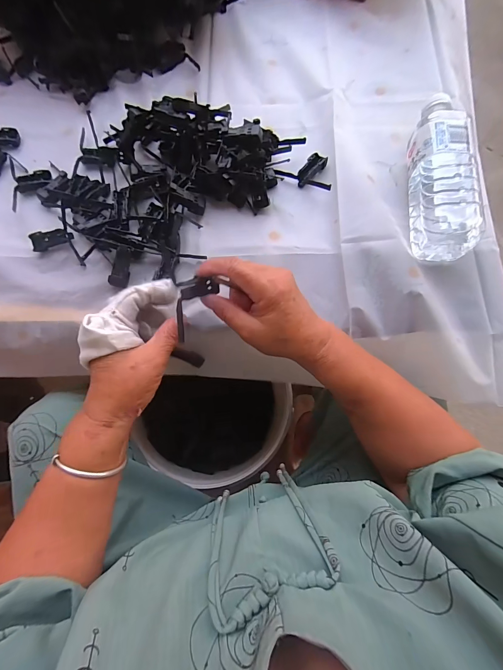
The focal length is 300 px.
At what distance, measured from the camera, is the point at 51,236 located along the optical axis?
14.56 inches

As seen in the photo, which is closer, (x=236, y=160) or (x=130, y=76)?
(x=236, y=160)

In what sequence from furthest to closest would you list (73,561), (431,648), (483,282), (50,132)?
(50,132), (483,282), (73,561), (431,648)

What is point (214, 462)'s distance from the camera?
556 mm

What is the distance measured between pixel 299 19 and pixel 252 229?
38.3 centimetres

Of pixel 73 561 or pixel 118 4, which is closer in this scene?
pixel 73 561

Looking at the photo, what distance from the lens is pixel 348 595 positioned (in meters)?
0.18

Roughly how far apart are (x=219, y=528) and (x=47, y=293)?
0.32 metres

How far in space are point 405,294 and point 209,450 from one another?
1.398 ft

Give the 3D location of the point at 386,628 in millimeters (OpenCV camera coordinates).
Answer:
(73, 159, 162)

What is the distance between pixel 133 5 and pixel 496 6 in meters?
1.78

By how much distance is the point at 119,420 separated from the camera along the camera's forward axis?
251 mm

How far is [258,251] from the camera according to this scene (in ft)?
1.19

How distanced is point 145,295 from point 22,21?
1.699 feet

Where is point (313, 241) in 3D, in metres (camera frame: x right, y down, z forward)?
(0.075, -0.114, 0.363)

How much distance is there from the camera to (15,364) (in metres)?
0.36

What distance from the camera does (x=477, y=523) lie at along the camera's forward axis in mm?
176

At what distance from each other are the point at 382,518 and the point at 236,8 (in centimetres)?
72.4

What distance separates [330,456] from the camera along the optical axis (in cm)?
39.8

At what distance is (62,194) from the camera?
0.37 metres

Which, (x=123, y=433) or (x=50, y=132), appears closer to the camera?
(x=123, y=433)

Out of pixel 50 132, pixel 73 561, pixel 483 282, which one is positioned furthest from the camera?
pixel 50 132

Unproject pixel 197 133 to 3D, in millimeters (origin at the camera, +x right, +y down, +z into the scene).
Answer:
(-67, -250, 370)
